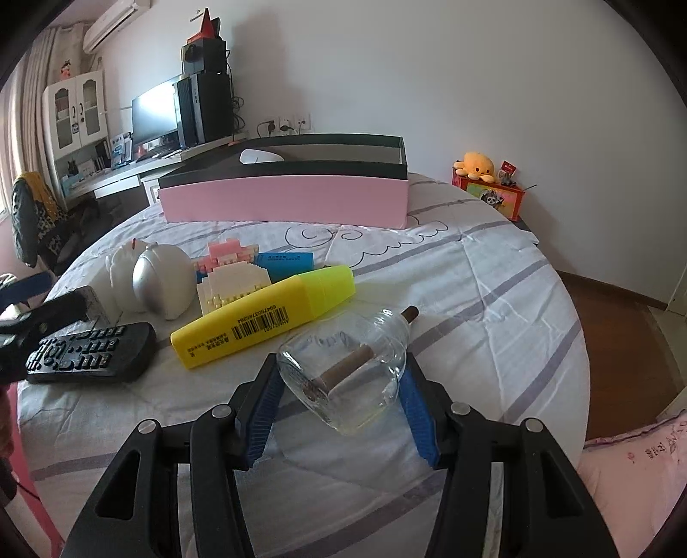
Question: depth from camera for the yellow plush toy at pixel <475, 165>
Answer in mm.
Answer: 913 mm

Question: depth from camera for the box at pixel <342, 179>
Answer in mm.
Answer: 206 mm

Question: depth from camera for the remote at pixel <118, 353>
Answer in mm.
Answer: 102 mm

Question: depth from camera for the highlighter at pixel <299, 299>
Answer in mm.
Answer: 130 mm

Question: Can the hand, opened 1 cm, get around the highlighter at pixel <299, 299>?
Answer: nope

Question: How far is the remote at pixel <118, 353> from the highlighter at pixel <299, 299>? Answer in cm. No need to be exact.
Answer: 11 cm

